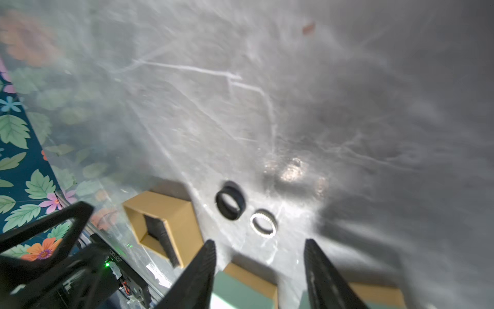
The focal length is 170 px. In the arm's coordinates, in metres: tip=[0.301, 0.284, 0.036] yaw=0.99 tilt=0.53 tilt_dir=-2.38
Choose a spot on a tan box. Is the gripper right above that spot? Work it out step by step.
Tan box: at (170, 209)
Going straight down, the gripper lands at: (274, 220)
Offset right in the picture ≈ -0.091 m
Offset up in the picture ≈ -0.018 m (as if seen from straight overhead; perspective puts the point's pixel above the landing spot)
Picture right, in the arm's axes = (cos(yaw), sin(yaw)) = (cos(0.99), sin(0.99)) = (0.549, 0.836)
Picture up, in the arm's axes = (-sin(yaw), cos(yaw)) = (-0.836, 0.549)
Move = offset right × picture right + offset up × picture up = -0.091 × (0.549, 0.836) + (-0.018) × (-0.836, 0.549) = (-0.035, -0.086) m
New position = tip + move = (0.301, 0.284) + (-0.035, -0.086) = (0.266, 0.198) m
Length of the move = √((-0.035)² + (-0.086)²) = 0.093 m
Lined up (within 0.02 m)? 0.093 ≥ 0.02, so no
